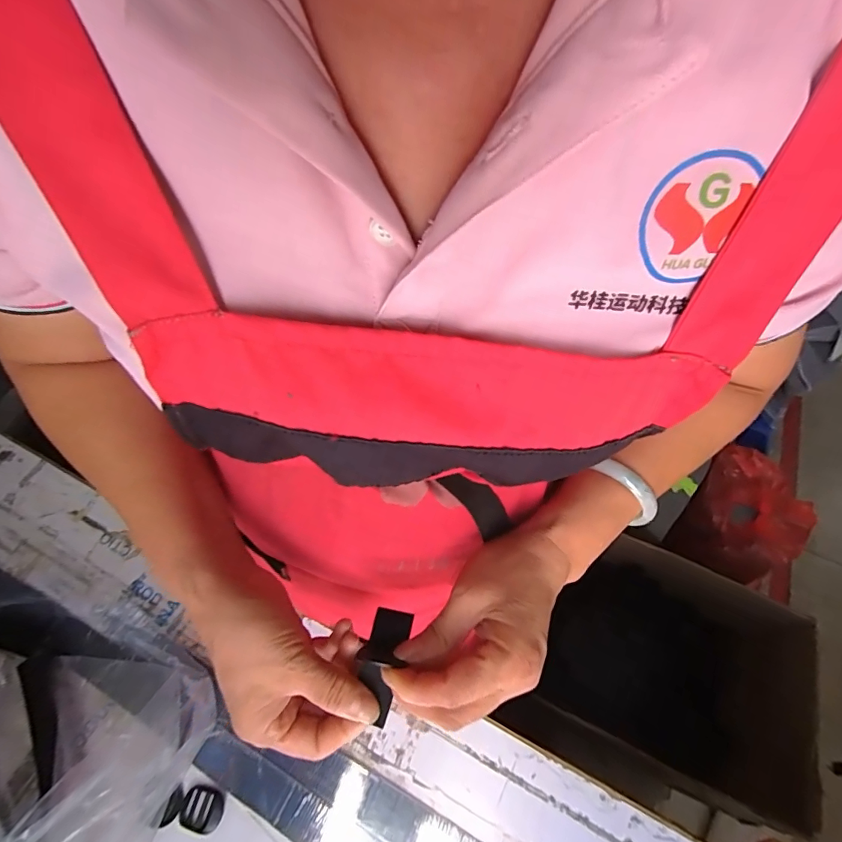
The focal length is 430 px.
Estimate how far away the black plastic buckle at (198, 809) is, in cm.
40.0
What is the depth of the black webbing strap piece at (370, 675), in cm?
26.8
